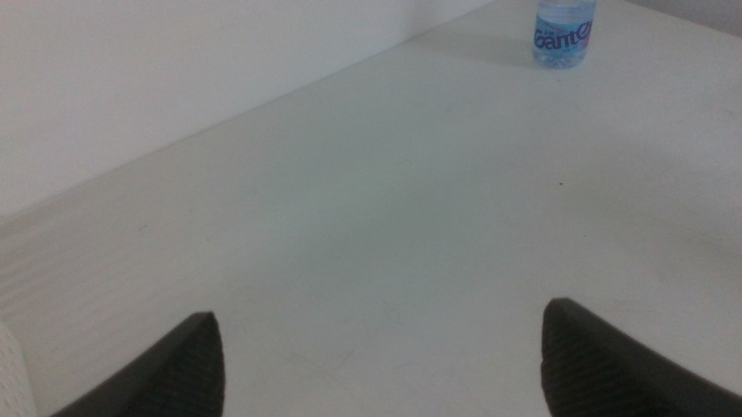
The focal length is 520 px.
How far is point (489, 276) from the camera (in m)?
0.437
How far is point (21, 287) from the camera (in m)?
0.510
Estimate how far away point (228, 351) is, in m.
0.420
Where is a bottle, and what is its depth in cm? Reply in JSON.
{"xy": [568, 44], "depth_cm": 62.2}
